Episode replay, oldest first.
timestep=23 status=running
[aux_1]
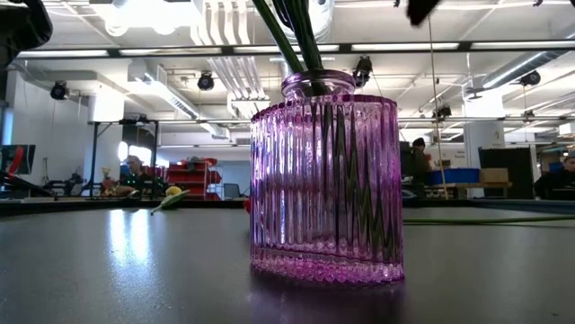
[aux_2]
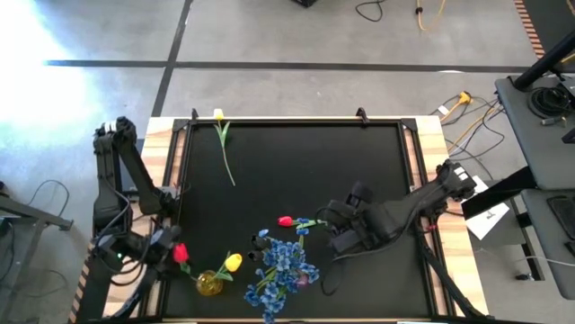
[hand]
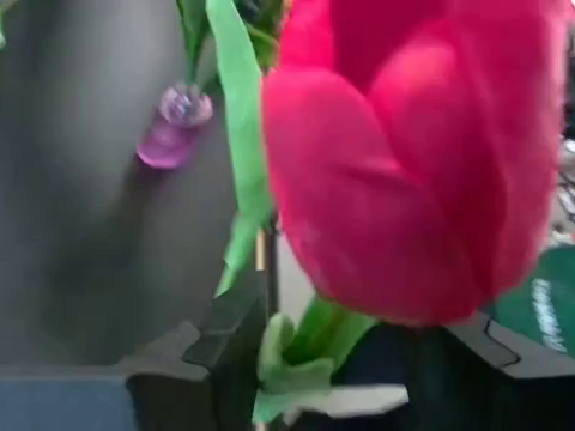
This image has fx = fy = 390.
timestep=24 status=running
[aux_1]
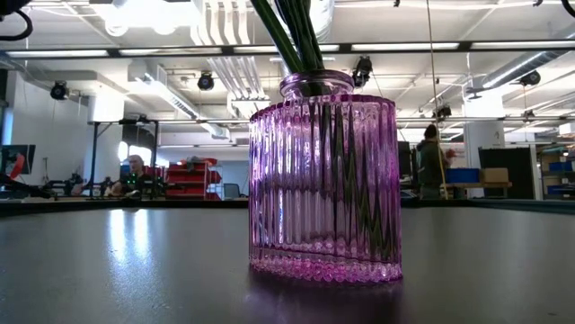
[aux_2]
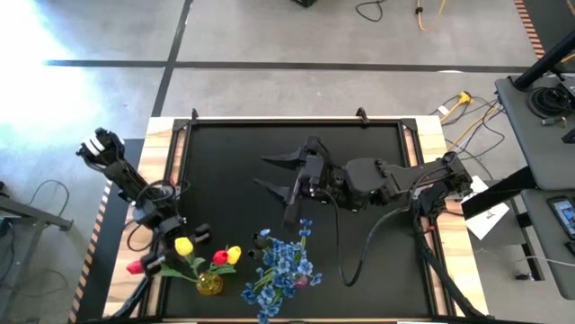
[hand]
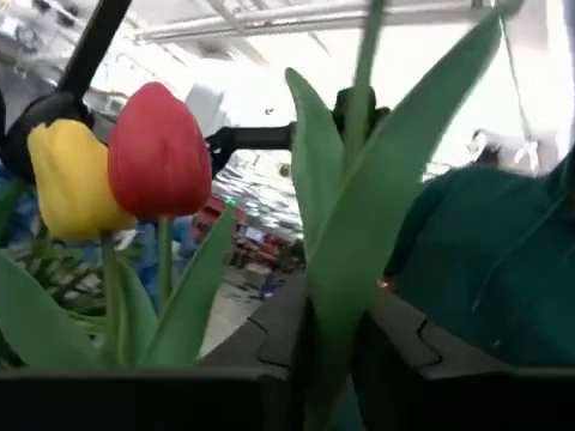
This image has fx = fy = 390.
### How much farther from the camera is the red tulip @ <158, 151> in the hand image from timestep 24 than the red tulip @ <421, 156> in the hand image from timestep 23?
2.6 in

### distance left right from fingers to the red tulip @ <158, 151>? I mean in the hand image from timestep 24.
2.1 in left

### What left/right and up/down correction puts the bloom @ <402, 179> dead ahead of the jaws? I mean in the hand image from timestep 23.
0.3 in right, then 1.6 in up

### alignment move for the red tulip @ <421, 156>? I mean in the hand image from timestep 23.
0.4 in right, then 1.7 in up

